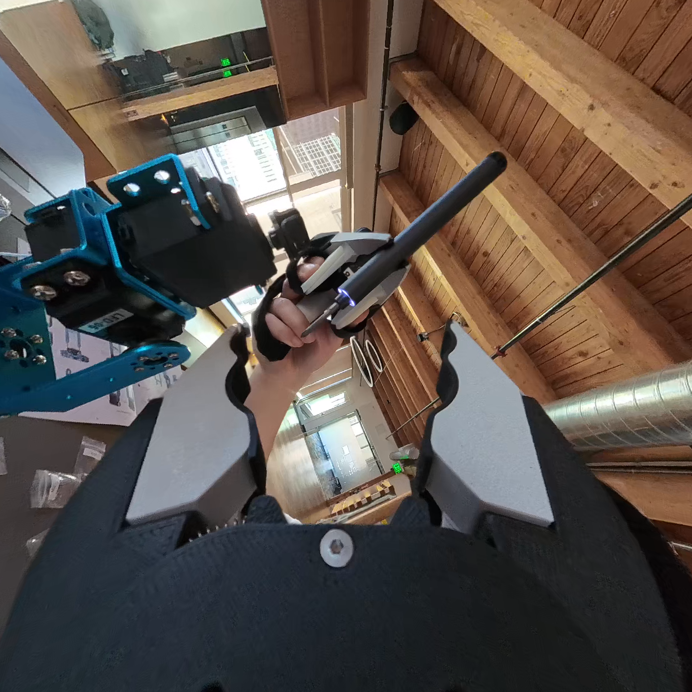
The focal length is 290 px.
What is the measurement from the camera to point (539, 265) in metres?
2.451

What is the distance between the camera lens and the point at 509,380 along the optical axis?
93 mm

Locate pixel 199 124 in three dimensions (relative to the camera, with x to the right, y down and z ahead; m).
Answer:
(-1.222, -1.849, 2.428)

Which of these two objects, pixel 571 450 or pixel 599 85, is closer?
pixel 571 450

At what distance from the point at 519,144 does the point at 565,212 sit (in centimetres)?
65.4

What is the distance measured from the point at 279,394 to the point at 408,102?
3.535 m

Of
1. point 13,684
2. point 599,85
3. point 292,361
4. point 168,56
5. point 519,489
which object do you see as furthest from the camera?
point 168,56

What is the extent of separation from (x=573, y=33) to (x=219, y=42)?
7.492 feet

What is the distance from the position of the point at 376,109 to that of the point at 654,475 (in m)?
3.923

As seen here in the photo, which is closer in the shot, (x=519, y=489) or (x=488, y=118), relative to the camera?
(x=519, y=489)

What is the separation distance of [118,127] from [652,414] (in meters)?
3.846

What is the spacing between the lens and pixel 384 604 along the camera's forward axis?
0.144 ft

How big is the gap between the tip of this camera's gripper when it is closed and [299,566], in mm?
117

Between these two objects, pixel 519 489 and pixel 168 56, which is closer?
pixel 519 489

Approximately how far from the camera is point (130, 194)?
9.3 centimetres

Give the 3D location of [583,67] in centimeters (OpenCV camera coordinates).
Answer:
(125.9, -147.7, 154.0)

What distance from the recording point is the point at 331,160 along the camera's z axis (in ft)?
12.341

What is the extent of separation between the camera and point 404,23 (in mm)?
2642

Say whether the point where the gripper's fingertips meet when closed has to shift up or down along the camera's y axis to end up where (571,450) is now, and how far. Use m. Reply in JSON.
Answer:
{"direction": "down", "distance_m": 0.040}

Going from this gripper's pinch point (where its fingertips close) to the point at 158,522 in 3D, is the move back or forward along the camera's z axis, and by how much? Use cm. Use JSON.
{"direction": "back", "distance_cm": 9.5}

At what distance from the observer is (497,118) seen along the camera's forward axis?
232.3 centimetres

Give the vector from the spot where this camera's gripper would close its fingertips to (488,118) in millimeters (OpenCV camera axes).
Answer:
(1178, -1869, 2246)

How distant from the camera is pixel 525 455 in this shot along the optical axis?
0.069 metres

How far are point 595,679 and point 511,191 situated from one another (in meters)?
2.738

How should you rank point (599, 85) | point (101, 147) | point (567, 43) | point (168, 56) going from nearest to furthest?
point (599, 85) < point (567, 43) < point (168, 56) < point (101, 147)

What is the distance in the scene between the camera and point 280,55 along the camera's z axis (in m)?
2.461

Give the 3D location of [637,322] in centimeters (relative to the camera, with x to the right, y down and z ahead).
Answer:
(176.2, -14.3, 175.8)
